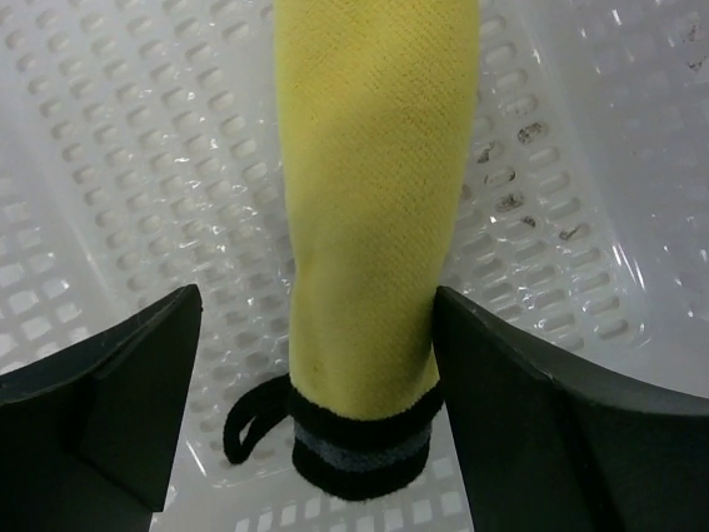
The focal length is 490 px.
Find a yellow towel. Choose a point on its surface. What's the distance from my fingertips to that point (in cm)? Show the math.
Where the fingertips would meet: at (314, 298), depth ≈ 14.9 cm
Yellow towel: at (377, 6), depth ≈ 12.3 cm
Ahead = object depth - fingertip depth = 12.3 - 14.9 = -2.6 cm
Right of the fingertips ≈ 1.6 cm
Down from the fingertips ≈ -7.7 cm
Distance = √(ahead² + right² + down²) = √((-2.6)² + 1.6² + (-7.7)²) = 8.3 cm
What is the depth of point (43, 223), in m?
0.19
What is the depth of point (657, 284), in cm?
16.6
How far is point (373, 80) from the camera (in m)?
0.12
